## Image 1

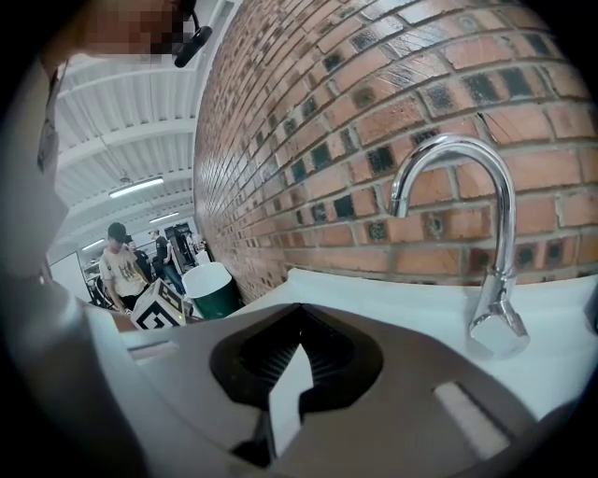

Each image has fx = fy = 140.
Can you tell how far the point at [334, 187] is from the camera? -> roughly 28.7 centimeters
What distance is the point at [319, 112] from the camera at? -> roughly 24.4 centimeters
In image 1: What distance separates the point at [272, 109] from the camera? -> roughly 32.7 centimeters
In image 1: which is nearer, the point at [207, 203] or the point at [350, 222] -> the point at [350, 222]
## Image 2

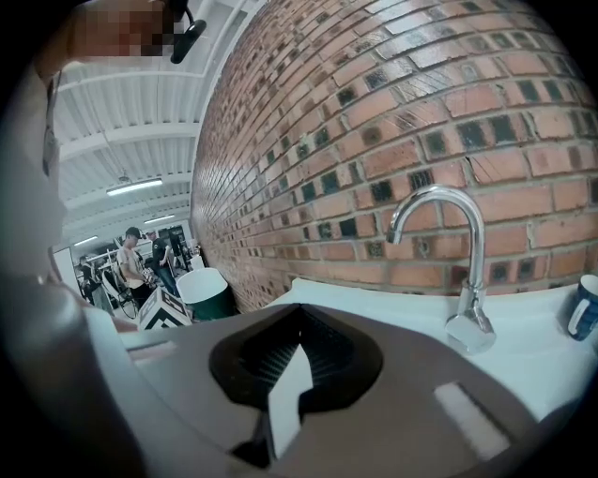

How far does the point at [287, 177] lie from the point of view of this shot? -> roughly 44.2 centimeters
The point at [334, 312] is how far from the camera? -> roughly 9.1 centimeters
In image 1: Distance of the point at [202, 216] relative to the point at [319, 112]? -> roughly 298.8 centimeters
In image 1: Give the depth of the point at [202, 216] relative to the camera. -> roughly 245.9 centimeters
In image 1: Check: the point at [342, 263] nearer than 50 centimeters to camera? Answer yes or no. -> yes
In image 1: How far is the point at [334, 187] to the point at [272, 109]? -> roughly 31.4 centimeters
